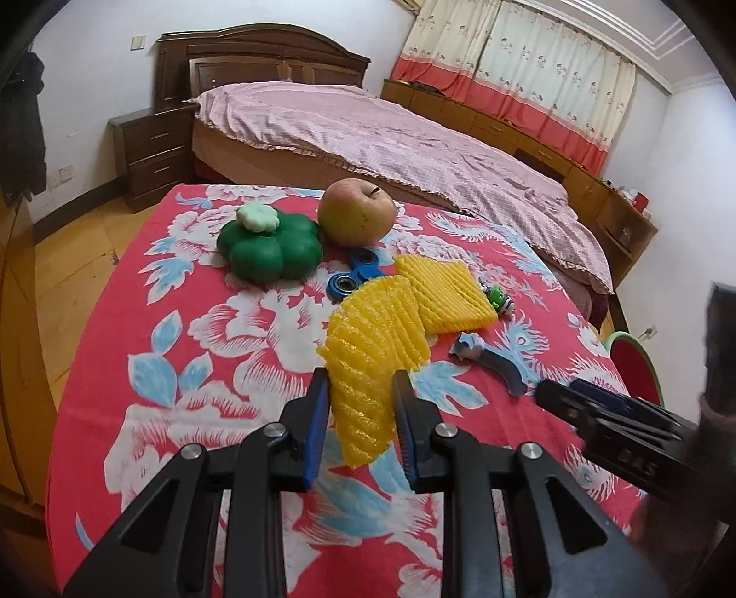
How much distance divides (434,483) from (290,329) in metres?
0.15

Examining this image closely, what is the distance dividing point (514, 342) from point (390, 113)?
1.95 metres

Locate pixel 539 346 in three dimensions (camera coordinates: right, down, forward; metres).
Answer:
(0.181, 0.043, 0.252)

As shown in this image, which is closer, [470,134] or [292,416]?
[292,416]

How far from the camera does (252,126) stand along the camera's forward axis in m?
0.94

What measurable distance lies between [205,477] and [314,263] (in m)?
0.19

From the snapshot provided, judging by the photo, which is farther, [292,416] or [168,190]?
[168,190]

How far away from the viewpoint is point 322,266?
25.3 centimetres

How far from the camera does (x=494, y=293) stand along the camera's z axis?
0.26 metres

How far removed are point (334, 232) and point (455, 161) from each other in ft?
3.29

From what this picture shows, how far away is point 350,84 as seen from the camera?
6.588ft

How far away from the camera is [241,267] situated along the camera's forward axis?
206mm

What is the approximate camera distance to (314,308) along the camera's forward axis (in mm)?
216

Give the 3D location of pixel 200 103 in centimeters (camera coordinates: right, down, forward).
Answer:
(-85.4, -105.1, 101.0)

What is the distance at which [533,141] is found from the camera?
7.141 ft

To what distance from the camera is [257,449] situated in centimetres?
6.7

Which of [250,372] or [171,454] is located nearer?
[171,454]
